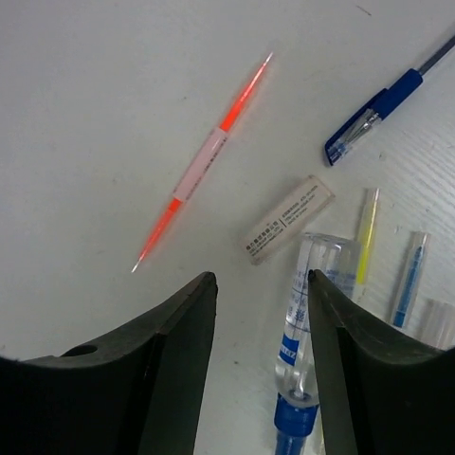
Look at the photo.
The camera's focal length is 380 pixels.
Scanning the photo from left to right, which object comes up first: the blue pen located at (x=388, y=100) or the orange pen located at (x=207, y=155)?
the orange pen
Which should a helper touch first if told to work through the objects from left to right in this photo, the orange pen located at (x=207, y=155) or the blue pen located at (x=388, y=100)?
the orange pen
